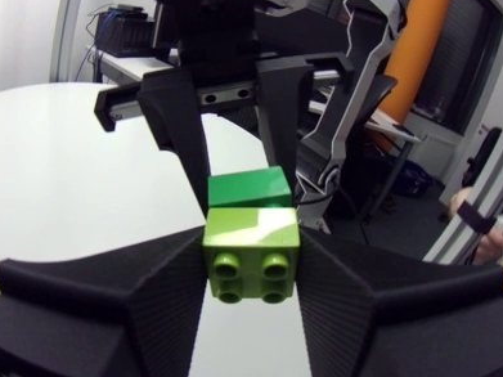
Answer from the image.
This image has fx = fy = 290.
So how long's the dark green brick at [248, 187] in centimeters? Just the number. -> 3.0
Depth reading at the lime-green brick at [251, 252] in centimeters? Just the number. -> 8.9
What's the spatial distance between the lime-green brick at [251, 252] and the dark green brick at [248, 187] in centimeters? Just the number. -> 2.7
